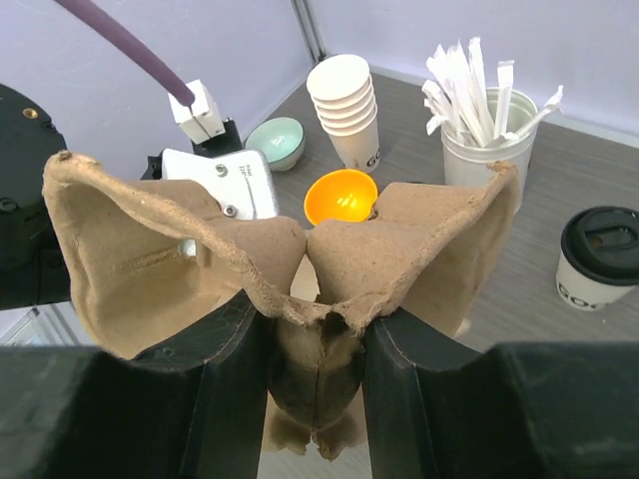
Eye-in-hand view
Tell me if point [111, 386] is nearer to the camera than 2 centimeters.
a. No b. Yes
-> a.
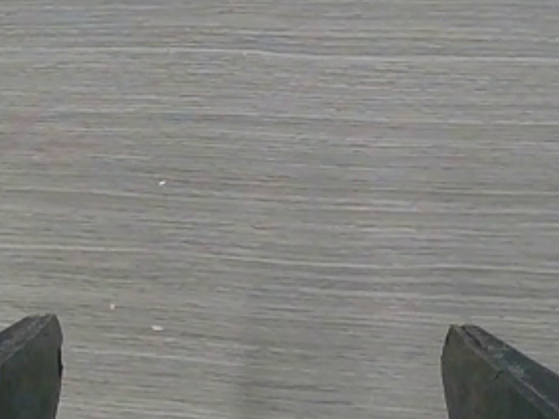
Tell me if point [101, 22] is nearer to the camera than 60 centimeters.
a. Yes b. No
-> a.
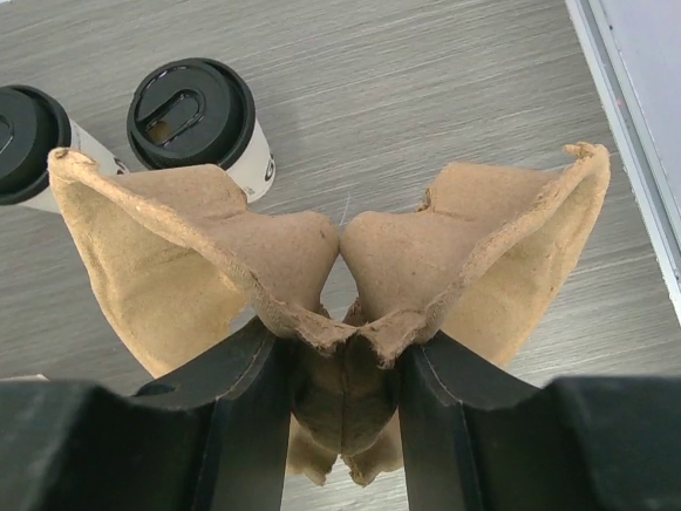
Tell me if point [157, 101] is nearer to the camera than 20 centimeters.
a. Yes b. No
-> b.
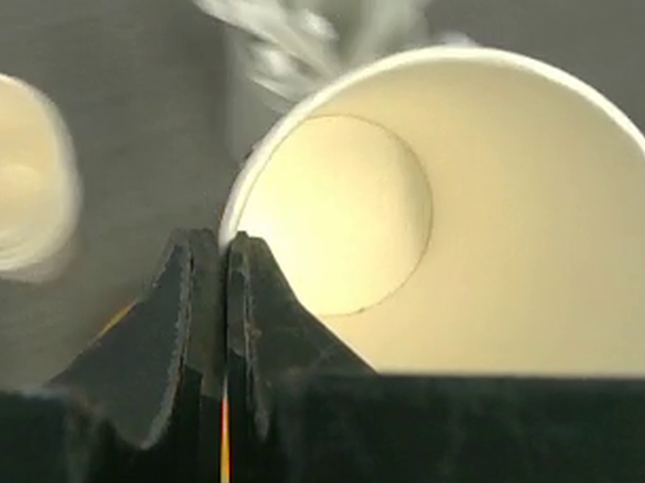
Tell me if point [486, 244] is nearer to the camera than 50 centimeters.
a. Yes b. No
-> a.
